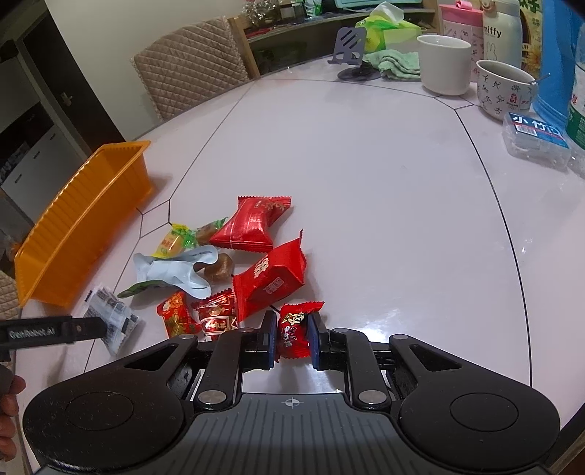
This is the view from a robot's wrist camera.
(1) Say which is nearer to the lens: the surface at x=173, y=111 or the small red candy at x=294, y=331.
Solution: small red candy at x=294, y=331
(2) How far is the small red candy at x=294, y=331 to the surface at x=248, y=256 (millimeters)? Number only.
Solution: 113
(3) Next: the surface at x=58, y=296 or the surface at x=516, y=189, which is closer to the camera?
Solution: surface at x=516, y=189
(4) what is distance of the surface at x=399, y=196 to the camera
[millimeters] Number only.
Solution: 225
(5) Estimate depth: the surface at x=181, y=82. [millimeters] Number only.
Solution: 911
(6) Quick one: depth of the surface at x=112, y=321 (millimeters)? Number only.
Solution: 200
(7) The surface at x=248, y=256 is how far from the camera (millimeters)? Number only.
Solution: 230
